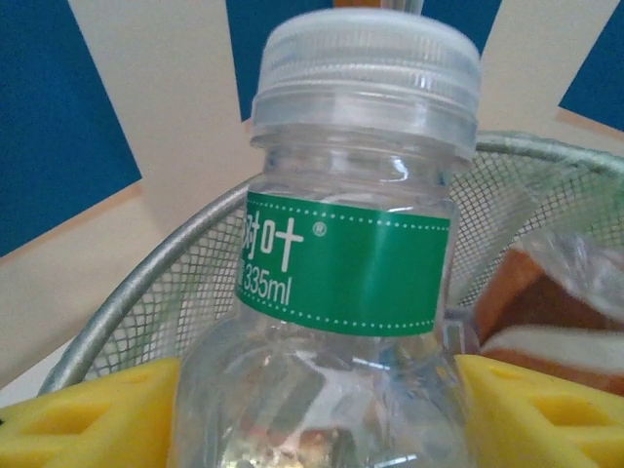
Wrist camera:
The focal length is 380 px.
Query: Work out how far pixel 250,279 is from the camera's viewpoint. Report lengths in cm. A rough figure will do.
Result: 9 centimeters
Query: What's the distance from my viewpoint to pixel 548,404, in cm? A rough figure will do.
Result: 7 centimeters
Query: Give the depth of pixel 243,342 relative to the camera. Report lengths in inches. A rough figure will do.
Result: 4 inches
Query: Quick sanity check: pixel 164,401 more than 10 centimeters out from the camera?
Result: no
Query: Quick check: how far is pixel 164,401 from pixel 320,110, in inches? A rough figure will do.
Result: 3 inches
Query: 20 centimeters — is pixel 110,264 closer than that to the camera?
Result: no
